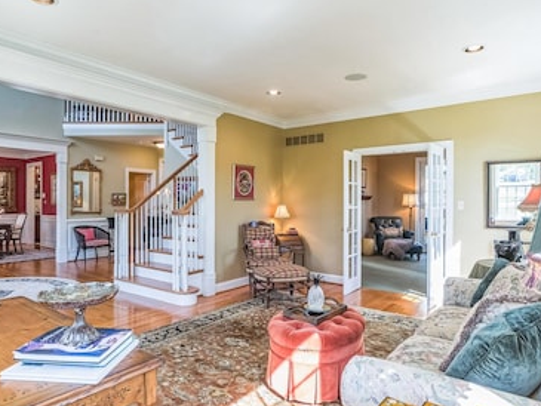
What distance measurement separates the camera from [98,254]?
8059 millimetres

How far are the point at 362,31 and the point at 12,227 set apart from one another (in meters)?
8.44

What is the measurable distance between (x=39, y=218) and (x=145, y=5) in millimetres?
8417

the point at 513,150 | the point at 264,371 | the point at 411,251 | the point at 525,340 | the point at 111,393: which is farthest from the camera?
the point at 411,251

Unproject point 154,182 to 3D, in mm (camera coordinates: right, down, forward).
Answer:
(-3119, -550, 9616)

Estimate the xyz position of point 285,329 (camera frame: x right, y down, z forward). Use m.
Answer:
(0.09, 0.85, 2.52)

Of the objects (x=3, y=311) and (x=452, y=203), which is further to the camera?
(x=452, y=203)

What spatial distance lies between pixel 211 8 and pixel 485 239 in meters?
4.04

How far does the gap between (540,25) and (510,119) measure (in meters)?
1.67

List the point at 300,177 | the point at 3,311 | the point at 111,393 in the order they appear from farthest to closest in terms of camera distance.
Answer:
the point at 300,177 → the point at 3,311 → the point at 111,393

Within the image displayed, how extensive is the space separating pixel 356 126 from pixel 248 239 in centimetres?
234

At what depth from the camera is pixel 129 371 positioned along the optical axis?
3.85 ft

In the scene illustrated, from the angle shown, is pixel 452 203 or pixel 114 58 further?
pixel 452 203

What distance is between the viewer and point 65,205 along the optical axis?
7443mm

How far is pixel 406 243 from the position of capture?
8.33m

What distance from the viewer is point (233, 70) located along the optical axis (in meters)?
3.84

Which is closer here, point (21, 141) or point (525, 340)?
point (525, 340)

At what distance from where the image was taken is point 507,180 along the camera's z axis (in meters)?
4.46

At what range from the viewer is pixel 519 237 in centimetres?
418

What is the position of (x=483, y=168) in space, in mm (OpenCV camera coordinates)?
(2550, -432, 4593)

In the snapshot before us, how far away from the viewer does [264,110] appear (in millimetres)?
5600

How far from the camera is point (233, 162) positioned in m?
5.37

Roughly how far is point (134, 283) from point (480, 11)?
4712 millimetres
